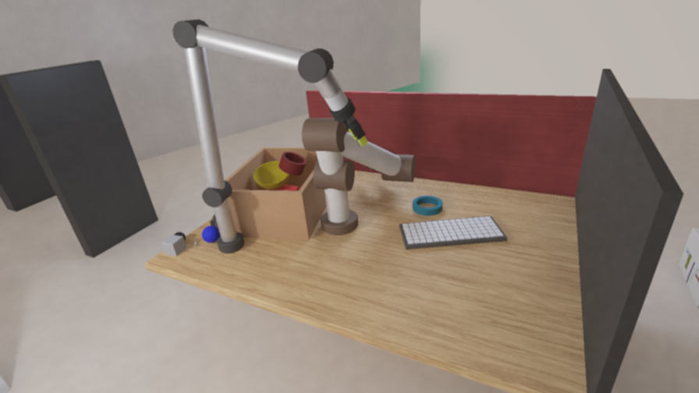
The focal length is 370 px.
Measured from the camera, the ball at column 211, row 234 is 1.20 m away.
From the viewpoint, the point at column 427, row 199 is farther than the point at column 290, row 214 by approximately 0.18 m.
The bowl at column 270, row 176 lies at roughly 1.45 m from the camera.
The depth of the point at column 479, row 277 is 0.98 m.
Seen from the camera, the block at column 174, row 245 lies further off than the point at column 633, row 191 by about 0.58 m.
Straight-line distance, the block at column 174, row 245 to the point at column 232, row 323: 0.71 m.
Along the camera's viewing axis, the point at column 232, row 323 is 1.73 m out.
